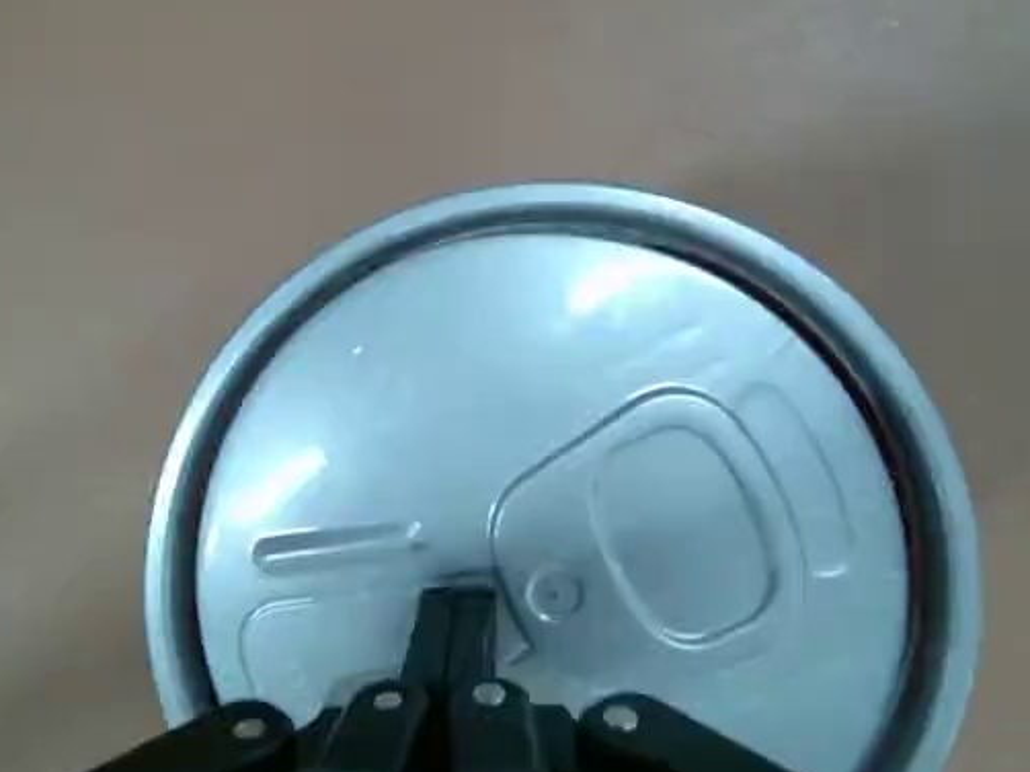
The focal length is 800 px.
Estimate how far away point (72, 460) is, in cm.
37.2
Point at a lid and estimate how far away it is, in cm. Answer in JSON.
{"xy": [567, 413], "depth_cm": 15.3}
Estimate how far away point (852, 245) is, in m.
0.346
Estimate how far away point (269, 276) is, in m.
0.363
